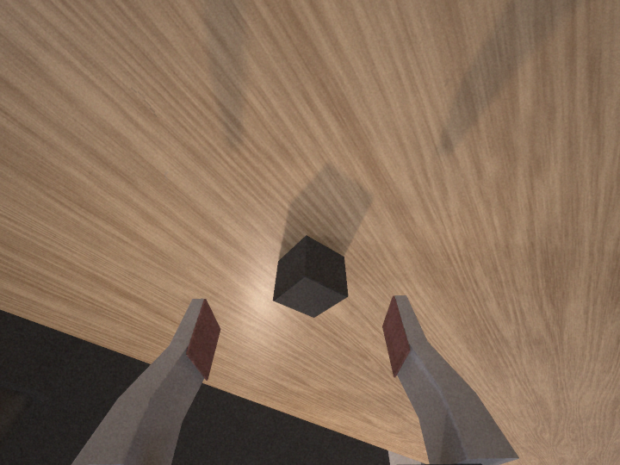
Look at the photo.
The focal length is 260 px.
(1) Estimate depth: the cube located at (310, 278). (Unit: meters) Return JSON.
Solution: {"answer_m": 0.114}
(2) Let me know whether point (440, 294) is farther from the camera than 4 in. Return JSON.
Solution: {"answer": true}
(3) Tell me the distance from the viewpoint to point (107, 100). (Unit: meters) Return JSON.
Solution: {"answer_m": 0.089}
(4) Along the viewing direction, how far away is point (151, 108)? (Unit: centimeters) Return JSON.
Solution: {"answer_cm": 9.1}
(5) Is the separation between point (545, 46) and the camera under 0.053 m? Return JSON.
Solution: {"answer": false}
